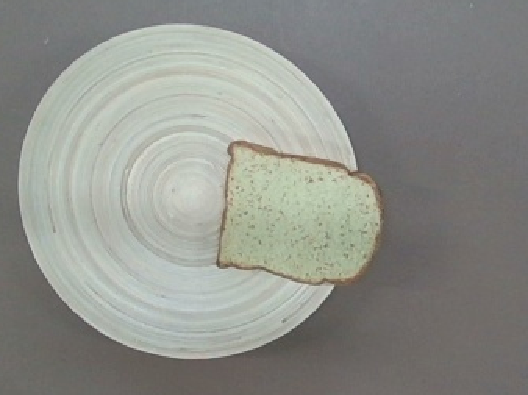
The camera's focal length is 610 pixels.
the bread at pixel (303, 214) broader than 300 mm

no

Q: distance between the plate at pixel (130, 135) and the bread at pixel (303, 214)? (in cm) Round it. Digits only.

17

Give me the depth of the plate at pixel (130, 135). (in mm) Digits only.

537

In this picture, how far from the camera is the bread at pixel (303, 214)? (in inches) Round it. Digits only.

21

